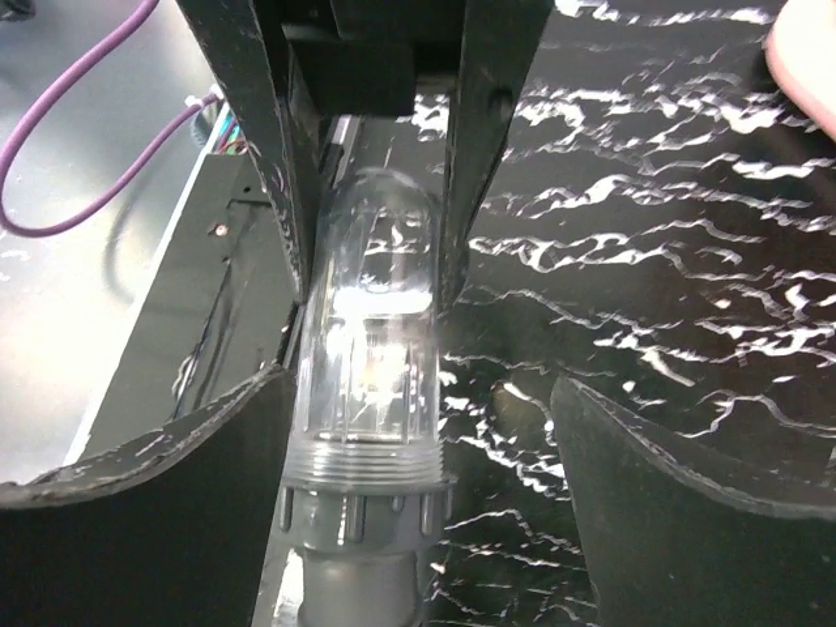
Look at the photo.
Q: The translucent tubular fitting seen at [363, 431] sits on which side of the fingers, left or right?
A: left
